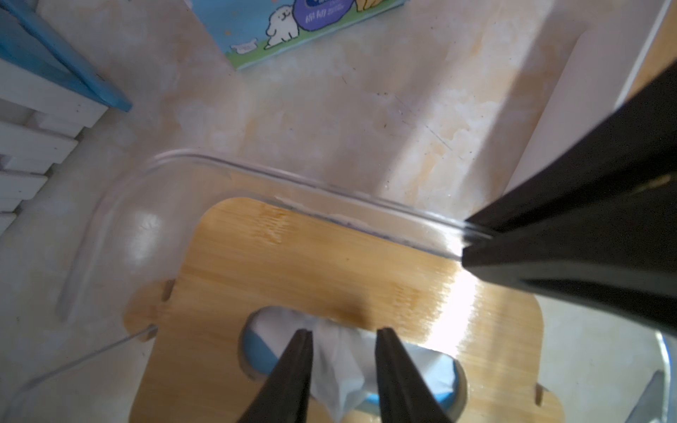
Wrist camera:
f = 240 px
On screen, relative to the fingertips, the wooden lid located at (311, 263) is higher.
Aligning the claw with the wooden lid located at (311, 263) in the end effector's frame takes 13 mm left and 23 mm up.
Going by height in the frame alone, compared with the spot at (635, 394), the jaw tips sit higher.
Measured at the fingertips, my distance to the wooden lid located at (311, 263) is 32 mm.
